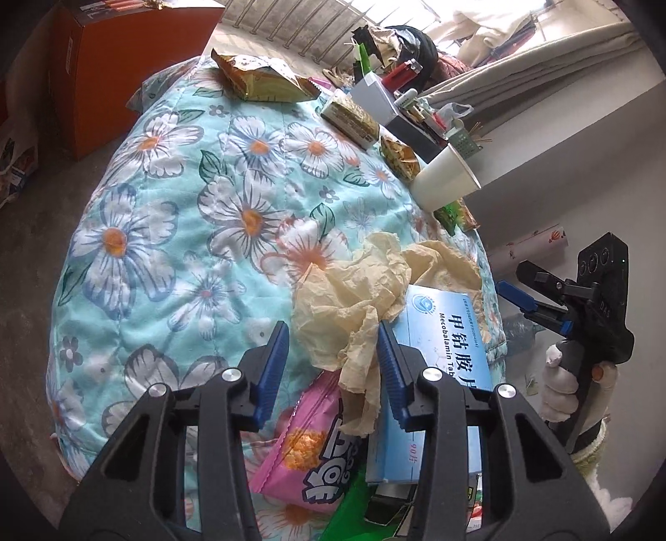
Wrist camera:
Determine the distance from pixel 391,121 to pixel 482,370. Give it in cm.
Just about 94.3 cm.
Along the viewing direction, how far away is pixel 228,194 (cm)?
Pixel 228,194 sits about 15.1 cm away.
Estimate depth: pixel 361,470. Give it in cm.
12.6 cm or so.
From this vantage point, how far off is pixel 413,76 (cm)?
About 85.6 cm from the camera.
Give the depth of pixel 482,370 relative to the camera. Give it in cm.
13.2 cm.
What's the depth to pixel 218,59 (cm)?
Looks like 17.9 cm.
